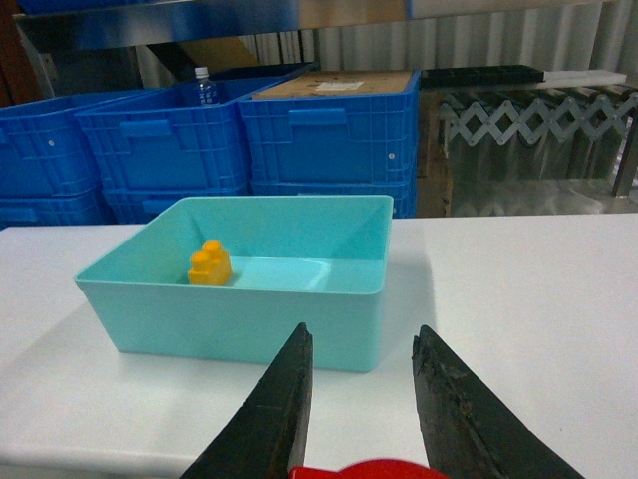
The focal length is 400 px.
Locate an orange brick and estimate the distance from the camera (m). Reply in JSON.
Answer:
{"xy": [210, 265], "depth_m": 0.508}

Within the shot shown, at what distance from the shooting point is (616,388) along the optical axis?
0.352 metres

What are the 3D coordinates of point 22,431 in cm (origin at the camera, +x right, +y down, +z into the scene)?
(-27.4, 16.6, 36.8)

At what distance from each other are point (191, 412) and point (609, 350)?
1.336 ft

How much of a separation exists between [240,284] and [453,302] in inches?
10.80

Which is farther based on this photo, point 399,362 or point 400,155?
point 400,155

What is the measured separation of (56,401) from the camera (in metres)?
0.396

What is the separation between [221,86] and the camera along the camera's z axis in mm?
1028

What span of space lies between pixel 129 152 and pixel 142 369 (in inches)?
19.62

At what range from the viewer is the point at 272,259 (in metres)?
0.594

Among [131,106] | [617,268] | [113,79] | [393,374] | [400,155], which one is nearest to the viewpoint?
[393,374]

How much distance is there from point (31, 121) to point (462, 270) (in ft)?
2.574

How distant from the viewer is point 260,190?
2.582 feet

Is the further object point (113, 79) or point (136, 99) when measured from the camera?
point (113, 79)

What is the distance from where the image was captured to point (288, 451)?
0.077m

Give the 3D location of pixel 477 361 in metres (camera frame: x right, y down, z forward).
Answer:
(0.152, 0.111, 0.395)

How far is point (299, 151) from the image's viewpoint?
733 mm

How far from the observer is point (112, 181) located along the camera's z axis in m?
0.807

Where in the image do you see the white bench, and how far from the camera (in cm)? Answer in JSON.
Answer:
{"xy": [517, 299], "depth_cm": 47.8}
